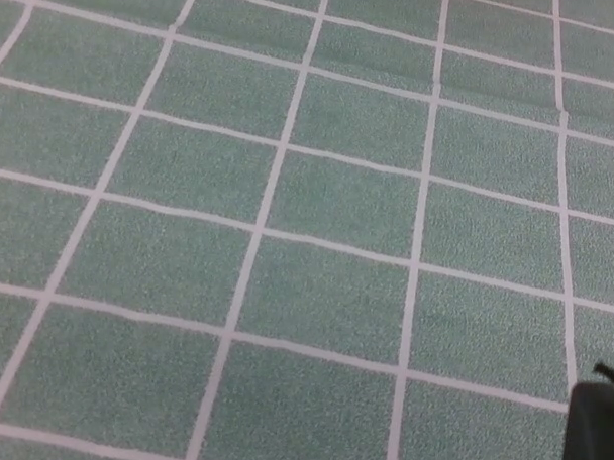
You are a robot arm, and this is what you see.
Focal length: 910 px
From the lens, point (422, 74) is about 34.0 centimeters away.
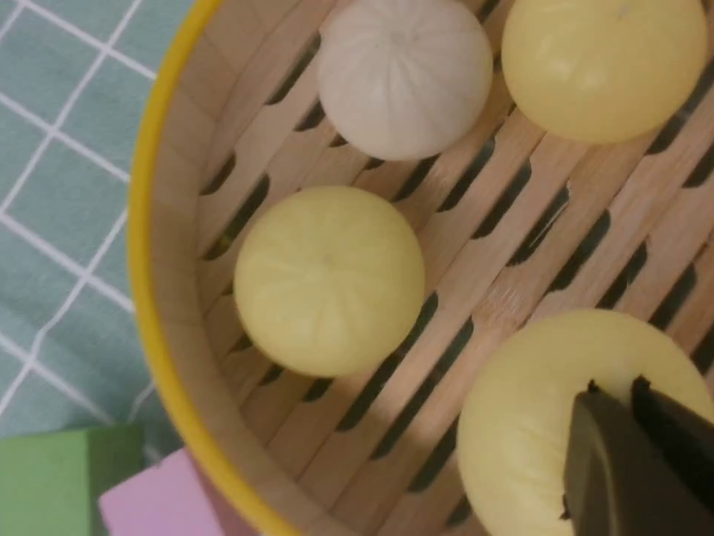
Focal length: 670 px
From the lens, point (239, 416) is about 21.0 centimeters away.
